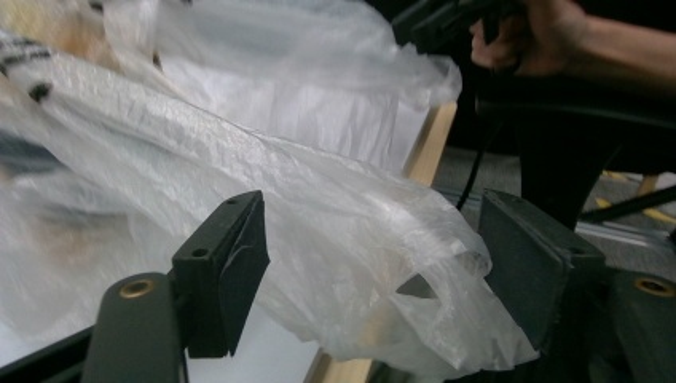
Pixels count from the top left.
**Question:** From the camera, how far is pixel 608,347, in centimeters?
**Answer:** That's 6.1 cm.

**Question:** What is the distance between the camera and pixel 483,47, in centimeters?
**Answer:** Pixel 483,47 sits about 32.3 cm away.

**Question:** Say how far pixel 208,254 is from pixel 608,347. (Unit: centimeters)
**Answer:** That's roughly 7.7 cm.

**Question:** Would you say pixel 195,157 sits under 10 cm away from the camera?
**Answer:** no

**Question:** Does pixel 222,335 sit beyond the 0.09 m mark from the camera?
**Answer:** no

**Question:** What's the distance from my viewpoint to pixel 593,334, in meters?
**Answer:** Its depth is about 0.065 m.

